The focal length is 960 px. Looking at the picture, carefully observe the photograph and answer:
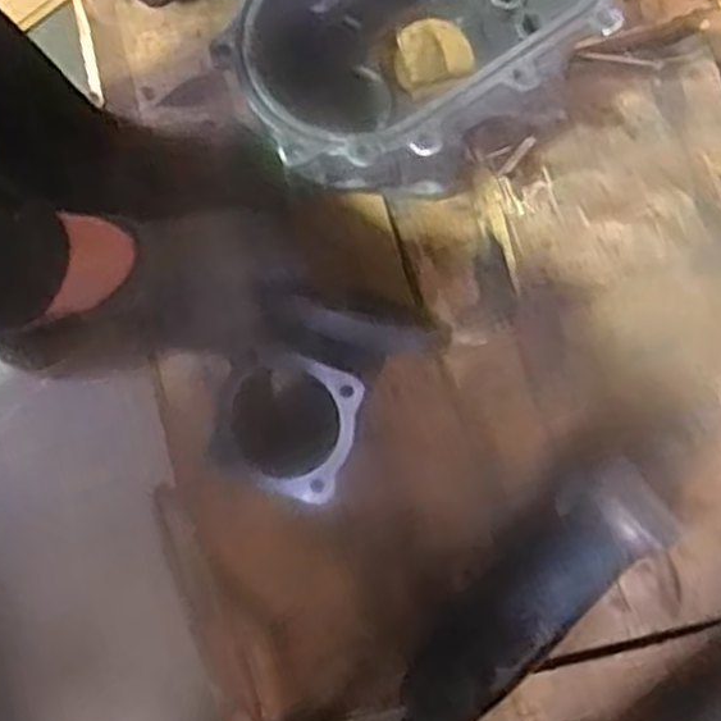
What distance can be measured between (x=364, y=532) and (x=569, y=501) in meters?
0.137

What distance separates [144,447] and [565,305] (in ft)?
1.149

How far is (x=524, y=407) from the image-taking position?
0.679 m

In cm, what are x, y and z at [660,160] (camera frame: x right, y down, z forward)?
(21.7, -14.6, 69.7)

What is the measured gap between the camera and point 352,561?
65.9cm

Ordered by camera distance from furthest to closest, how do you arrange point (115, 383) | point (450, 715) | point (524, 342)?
point (115, 383), point (524, 342), point (450, 715)

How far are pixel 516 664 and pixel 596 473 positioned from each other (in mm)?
129

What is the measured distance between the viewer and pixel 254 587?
2.140ft

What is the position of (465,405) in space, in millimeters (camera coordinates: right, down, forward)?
(73, 30, 679)

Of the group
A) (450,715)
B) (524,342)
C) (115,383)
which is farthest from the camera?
(115,383)

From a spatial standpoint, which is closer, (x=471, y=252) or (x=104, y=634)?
(x=471, y=252)

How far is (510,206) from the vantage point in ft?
2.250

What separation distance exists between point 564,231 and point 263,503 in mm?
285

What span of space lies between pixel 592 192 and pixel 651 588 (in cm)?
27.1

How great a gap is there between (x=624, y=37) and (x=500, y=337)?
0.799ft

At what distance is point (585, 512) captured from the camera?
0.636 metres

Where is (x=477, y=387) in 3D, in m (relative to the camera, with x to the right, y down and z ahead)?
(0.081, 0.018, 0.680)

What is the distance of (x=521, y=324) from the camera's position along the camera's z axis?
684 mm

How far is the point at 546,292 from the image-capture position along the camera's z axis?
2.248 feet

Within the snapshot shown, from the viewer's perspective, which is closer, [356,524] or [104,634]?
[356,524]

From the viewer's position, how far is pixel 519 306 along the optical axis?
2.248 feet

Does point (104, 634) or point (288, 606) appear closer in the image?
point (288, 606)

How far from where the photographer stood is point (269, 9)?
613 millimetres
